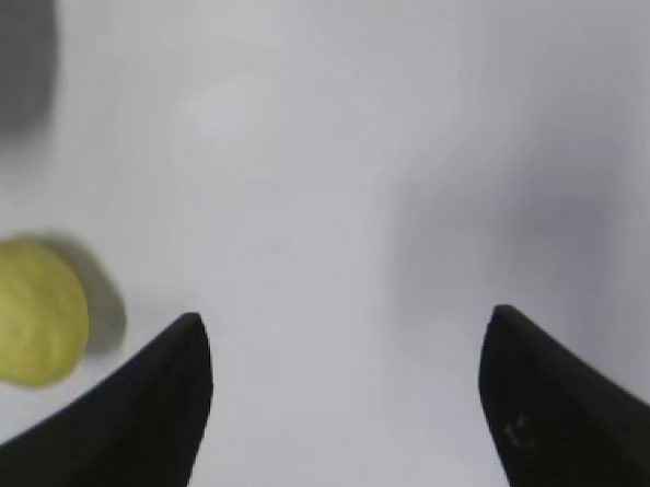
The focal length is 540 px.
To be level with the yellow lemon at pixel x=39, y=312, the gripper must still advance 13.2cm.
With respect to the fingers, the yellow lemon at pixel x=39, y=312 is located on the left.
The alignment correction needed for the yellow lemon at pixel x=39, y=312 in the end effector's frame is 14.8cm left and 6.8cm down.
